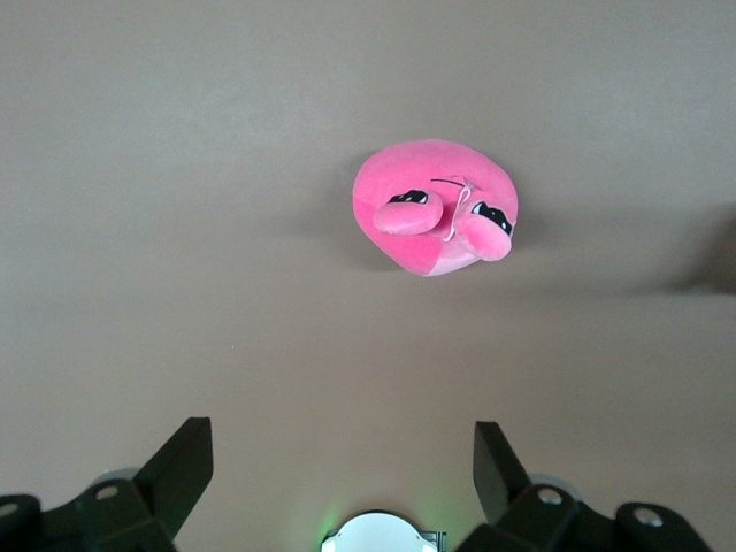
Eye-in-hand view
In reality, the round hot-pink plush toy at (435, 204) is 176 millimetres wide.
